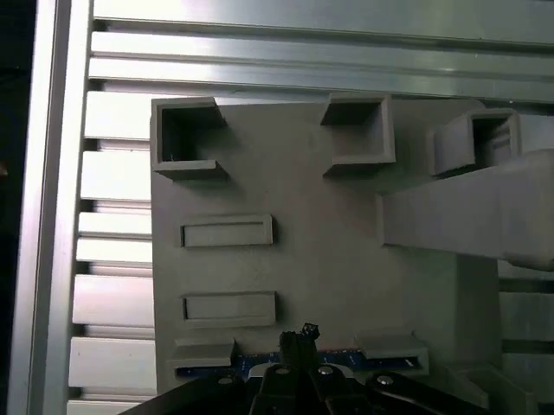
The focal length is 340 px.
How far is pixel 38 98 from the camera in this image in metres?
0.219

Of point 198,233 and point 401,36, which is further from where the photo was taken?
point 401,36

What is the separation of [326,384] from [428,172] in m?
0.159

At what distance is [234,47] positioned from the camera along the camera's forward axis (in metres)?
0.224

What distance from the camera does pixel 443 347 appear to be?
0.702ft

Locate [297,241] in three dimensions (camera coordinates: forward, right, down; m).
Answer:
(0.213, 0.013, 0.018)

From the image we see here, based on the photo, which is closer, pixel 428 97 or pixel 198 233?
pixel 198 233

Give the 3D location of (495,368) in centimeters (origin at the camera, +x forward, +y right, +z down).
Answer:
(21.0, 13.6, 9.7)

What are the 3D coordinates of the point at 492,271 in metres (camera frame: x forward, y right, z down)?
(0.217, 0.138, 0.038)

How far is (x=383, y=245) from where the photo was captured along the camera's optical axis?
21.4 cm

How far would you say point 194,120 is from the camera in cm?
19.8

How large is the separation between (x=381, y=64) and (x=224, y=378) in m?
0.209

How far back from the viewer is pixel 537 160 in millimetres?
81

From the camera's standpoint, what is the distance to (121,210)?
0.221 metres

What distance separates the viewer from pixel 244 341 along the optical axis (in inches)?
8.29

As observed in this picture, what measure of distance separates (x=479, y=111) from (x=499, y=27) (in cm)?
9.3

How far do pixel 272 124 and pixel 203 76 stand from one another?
0.185 feet

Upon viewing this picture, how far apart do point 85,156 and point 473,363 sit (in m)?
0.281

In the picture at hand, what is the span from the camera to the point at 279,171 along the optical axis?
0.215 metres
